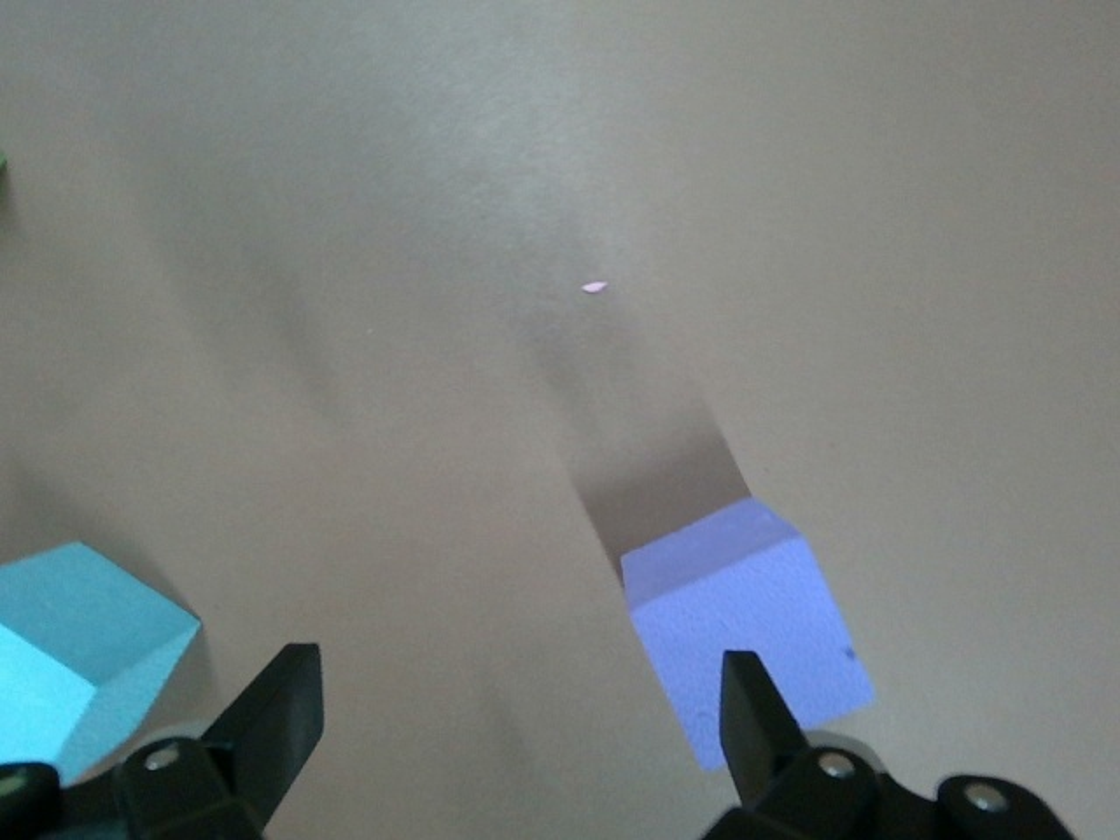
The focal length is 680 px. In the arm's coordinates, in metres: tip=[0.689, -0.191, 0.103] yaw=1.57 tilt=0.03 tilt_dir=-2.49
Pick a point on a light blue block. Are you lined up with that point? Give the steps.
Light blue block: at (732, 581)
Where the gripper would land: (546, 565)
Offset right in the image ≈ 0.061 m
Offset up in the image ≈ 0.010 m, ignoring height (the point only appears below the landing spot because of the viewpoint)
Image right, in the arm's axes = (cos(yaw), sin(yaw)) = (cos(1.57), sin(1.57)) = (0.001, 1.000)
Image up, in the arm's axes = (-sin(yaw), cos(yaw)) = (-1.000, 0.001)
Move = offset right × image right + offset up × image up = 0.061 × (0.001, 1.000) + 0.010 × (-1.000, 0.001) = (-0.010, 0.061) m
Target = tip + move = (0.689, -0.191) + (-0.010, 0.061) = (0.679, -0.130) m
Distance to move = √((-0.010)² + 0.061²) = 0.062 m
Lined up (within 0.02 m)? 0.062 ≥ 0.02, so no
